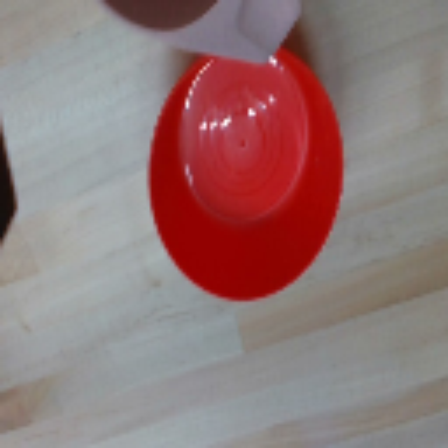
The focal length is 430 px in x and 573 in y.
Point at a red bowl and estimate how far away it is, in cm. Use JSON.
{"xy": [246, 166], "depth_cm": 29.2}
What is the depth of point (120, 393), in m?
0.368
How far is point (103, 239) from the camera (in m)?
0.312
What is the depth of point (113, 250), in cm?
31.5
